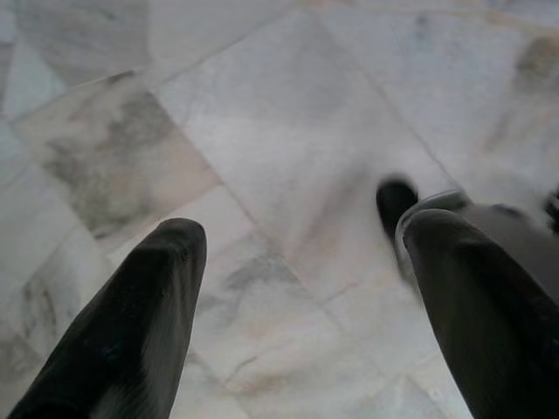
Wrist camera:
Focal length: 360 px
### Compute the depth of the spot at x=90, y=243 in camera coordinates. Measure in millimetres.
744 millimetres

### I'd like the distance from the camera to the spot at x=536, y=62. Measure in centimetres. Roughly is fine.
55 centimetres

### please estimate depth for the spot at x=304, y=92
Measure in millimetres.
615 millimetres

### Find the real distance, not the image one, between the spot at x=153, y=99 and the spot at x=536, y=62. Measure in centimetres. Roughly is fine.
66 centimetres

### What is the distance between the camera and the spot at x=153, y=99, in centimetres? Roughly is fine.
67 centimetres

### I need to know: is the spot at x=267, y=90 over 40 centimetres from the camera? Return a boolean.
true

